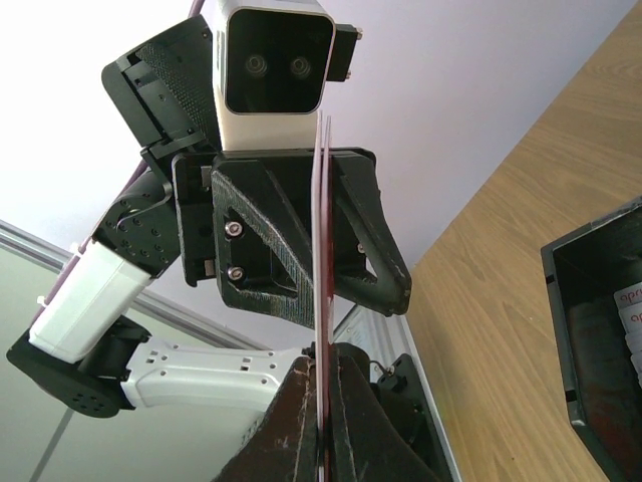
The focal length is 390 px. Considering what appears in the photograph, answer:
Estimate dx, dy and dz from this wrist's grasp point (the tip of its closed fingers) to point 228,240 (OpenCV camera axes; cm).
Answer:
(-4.0, -3.4, 6.7)

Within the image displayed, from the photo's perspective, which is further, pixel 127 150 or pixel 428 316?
pixel 127 150

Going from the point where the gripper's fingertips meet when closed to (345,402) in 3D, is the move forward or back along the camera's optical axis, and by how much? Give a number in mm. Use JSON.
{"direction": "back", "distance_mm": 26}

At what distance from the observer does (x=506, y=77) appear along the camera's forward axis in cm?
56.9

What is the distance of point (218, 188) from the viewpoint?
15.6 centimetres

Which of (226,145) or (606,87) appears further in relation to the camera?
(606,87)

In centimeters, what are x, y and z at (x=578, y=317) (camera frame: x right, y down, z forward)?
(18.1, 5.3, 27.6)

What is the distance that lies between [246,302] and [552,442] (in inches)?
11.69

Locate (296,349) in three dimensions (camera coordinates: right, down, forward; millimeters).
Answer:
(-28, 116, 424)

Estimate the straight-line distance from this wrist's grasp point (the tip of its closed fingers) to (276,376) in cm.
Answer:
32.6

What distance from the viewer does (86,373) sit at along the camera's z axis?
393mm

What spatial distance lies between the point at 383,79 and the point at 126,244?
17.20 inches

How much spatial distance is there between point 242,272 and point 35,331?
1.039ft

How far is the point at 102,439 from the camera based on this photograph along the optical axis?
934mm

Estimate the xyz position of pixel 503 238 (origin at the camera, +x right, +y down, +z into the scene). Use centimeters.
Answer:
(22.7, -0.5, 49.2)

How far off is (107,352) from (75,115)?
15.02 inches

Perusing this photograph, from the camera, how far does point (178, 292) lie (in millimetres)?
743

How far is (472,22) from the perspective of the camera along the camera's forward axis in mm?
537

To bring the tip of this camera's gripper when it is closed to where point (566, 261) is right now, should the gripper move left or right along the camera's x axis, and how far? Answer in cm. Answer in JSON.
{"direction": "right", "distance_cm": 19.1}

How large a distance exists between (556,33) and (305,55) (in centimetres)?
55.4

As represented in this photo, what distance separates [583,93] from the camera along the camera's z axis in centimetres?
49.3

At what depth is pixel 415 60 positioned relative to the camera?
0.558 metres

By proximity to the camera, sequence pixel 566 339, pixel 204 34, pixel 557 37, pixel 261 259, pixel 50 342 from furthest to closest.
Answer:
pixel 557 37 → pixel 50 342 → pixel 566 339 → pixel 204 34 → pixel 261 259

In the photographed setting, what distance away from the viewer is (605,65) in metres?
0.483

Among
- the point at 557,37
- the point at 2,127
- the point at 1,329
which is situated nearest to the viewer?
the point at 557,37

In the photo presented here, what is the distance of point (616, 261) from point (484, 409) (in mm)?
187

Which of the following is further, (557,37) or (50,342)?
(557,37)
